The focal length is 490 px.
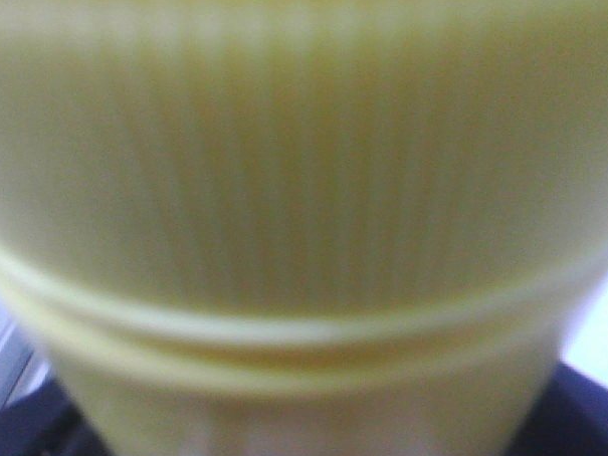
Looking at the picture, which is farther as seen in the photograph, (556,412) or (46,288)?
(46,288)

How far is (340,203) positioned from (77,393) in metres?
0.05

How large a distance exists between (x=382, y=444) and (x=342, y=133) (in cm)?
4.6

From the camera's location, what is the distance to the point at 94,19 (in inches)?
3.21

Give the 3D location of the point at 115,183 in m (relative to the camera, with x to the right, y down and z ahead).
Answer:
(-0.032, -0.008, 0.084)

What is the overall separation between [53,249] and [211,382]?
44 mm

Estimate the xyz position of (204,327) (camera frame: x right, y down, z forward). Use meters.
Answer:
(-0.017, 0.017, 0.083)

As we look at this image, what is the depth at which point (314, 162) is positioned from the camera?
0.08 m

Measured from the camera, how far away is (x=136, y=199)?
8.5 cm

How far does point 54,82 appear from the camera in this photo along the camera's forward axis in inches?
3.29

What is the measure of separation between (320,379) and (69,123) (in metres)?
0.06

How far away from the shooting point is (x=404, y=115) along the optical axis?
81 mm

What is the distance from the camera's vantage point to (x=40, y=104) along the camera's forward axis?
0.09 m

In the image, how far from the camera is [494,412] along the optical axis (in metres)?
0.09

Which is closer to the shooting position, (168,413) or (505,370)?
(168,413)

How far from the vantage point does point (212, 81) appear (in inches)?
3.16

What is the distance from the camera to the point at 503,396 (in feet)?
0.30

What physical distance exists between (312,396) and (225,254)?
30 millimetres

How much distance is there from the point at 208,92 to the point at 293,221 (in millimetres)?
25

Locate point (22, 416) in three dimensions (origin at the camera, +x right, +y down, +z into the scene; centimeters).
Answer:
(-4.2, 2.8, 7.5)
